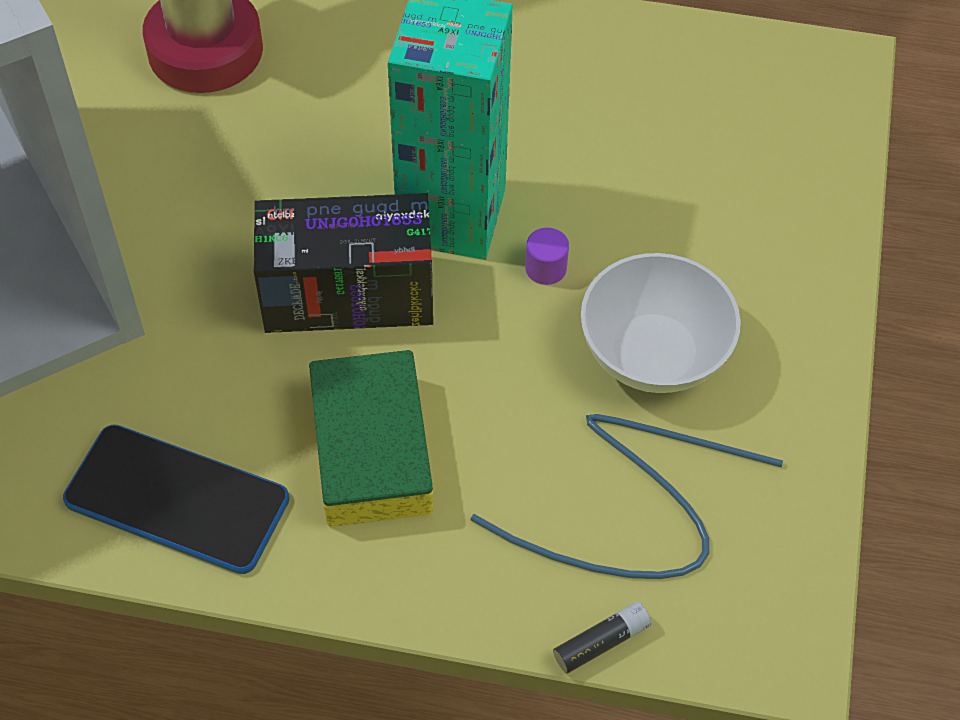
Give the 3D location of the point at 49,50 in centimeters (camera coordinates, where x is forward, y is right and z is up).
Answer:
(92.2, -24.7, 17.8)

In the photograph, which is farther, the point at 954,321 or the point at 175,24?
the point at 954,321

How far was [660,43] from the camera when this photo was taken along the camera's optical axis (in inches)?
52.69

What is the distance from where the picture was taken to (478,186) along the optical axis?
44.98 inches

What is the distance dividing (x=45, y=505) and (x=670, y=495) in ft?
1.409

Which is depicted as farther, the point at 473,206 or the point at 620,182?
the point at 620,182

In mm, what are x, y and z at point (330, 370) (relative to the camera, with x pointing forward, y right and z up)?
(1117, -104, -7)

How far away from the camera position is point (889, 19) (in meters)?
2.210

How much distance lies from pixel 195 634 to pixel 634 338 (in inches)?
29.38

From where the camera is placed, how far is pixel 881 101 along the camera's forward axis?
4.287 ft

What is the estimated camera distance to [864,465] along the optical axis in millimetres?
1125

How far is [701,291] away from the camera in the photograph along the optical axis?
46.02 inches

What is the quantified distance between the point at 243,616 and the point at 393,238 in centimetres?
28.1

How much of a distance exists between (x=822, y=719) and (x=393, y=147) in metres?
0.481

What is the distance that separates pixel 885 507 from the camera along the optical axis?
180.3cm

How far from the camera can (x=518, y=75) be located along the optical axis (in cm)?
131.7

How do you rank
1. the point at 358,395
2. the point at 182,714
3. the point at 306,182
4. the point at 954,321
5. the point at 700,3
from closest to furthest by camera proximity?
the point at 358,395, the point at 306,182, the point at 182,714, the point at 954,321, the point at 700,3
